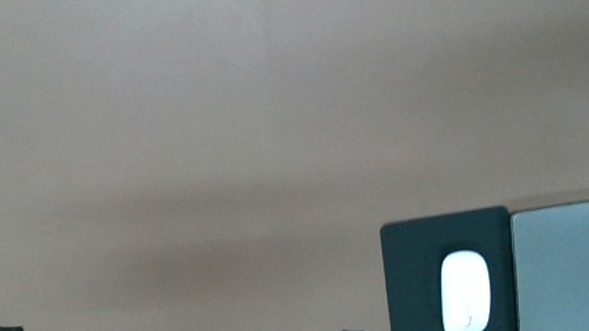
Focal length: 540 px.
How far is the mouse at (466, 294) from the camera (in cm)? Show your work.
Real span ≈ 6.1 cm
Endpoints: (442, 294), (490, 294)
Span in the image = 490 - 442 = 48 px
Distance from the camera = focal length * real span / span in the image = 540 * 6.1 / 48 = 68.6 cm
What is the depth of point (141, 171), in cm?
65.4
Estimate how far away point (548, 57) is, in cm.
63.3
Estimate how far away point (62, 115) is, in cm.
64.3
